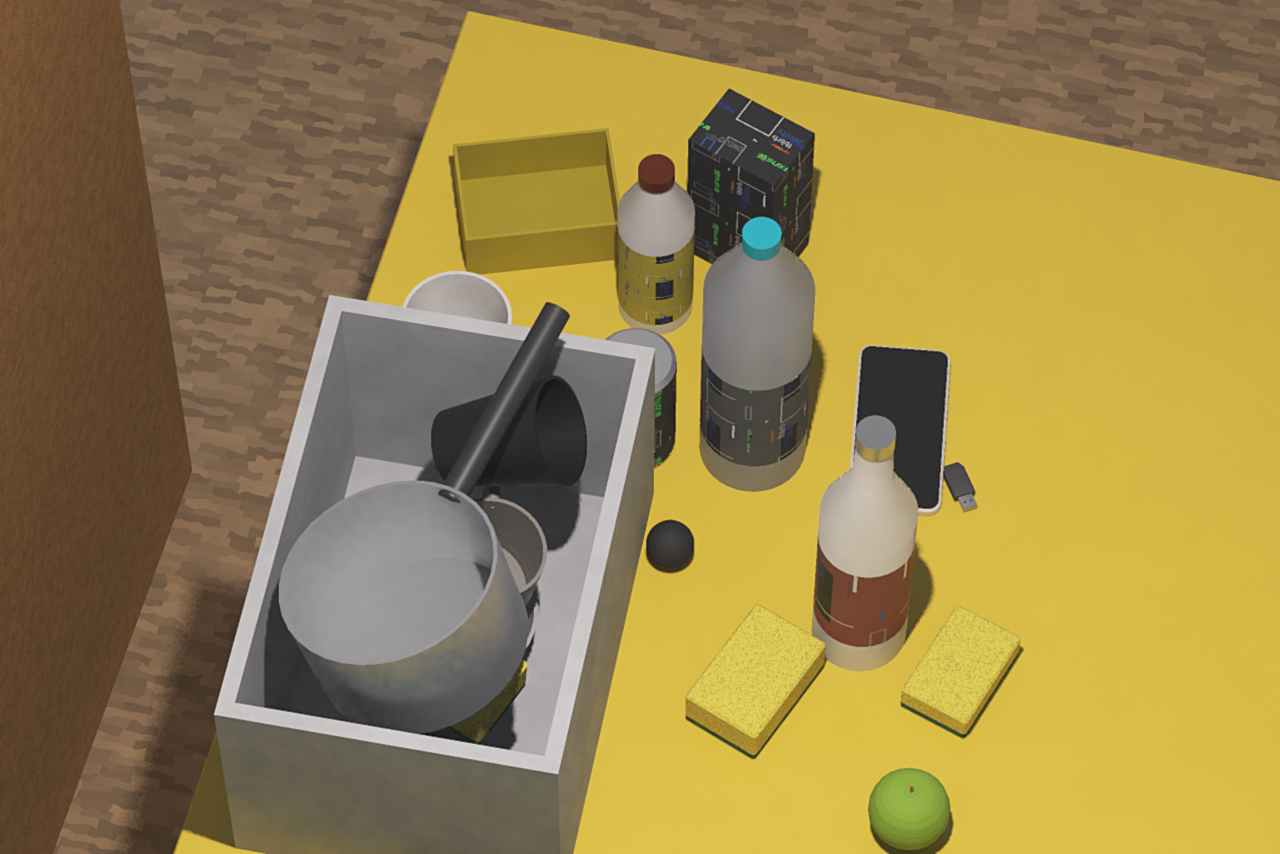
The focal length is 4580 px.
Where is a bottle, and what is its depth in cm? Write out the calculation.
Position in the image: (865, 555)
Edge pixels: (818, 539), (914, 547)
Apparent size = √((914 − 818)² + (547 − 539)²) = 96 px
True size ≈ 7.4 cm
Depth = focal length × true size ÷ apparent size = 4580 × 7.4 ÷ 96 = 353.0 cm
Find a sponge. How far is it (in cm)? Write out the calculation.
Position in the image: (960, 671)
Edge pixels: (929, 720), (991, 622)
Apparent size = √((991 − 929)² + (720 − 622)²) = 116 px
True size ≈ 9.6 cm
Depth = focal length × true size ÷ apparent size = 4580 × 9.6 ÷ 116 = 379.0 cm
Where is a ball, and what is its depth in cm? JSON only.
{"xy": [670, 544], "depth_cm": 368.4}
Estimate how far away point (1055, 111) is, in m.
5.102
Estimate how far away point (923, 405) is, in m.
3.789
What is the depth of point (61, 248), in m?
4.147
